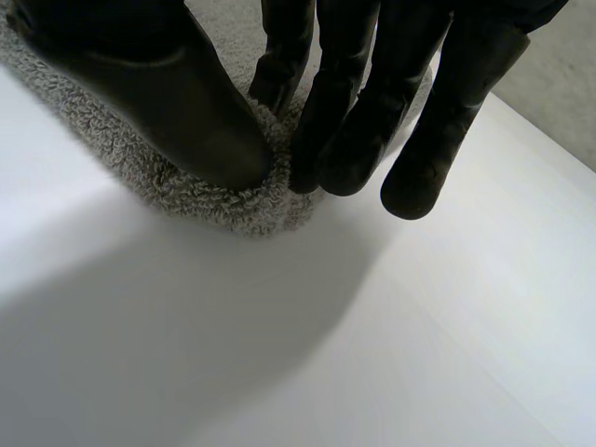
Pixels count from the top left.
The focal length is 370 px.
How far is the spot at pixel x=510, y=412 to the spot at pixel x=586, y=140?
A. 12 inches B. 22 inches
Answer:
B
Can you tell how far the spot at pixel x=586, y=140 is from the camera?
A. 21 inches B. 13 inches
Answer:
A
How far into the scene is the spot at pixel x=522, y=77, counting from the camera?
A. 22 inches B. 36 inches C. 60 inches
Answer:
A
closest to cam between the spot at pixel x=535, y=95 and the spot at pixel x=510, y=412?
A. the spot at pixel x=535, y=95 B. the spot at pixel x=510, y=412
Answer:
B
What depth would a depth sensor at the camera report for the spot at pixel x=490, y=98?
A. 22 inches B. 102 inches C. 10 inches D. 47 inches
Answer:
A
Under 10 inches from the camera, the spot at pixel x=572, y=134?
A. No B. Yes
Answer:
A
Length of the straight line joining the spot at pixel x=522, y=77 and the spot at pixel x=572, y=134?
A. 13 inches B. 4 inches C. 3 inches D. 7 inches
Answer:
B
